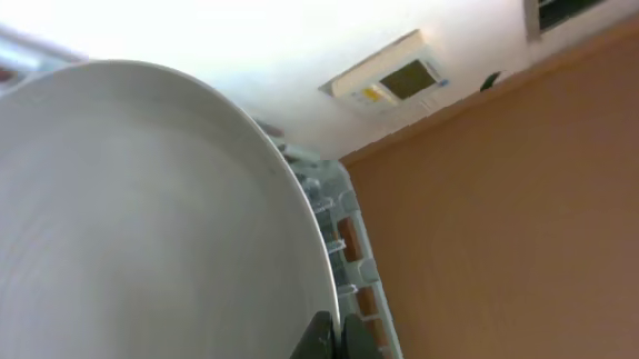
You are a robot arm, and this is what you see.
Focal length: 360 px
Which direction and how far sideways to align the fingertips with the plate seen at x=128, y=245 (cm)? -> left: 8.3 centimetres
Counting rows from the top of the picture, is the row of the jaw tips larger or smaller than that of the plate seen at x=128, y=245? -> larger
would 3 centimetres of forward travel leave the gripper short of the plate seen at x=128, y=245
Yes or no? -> yes
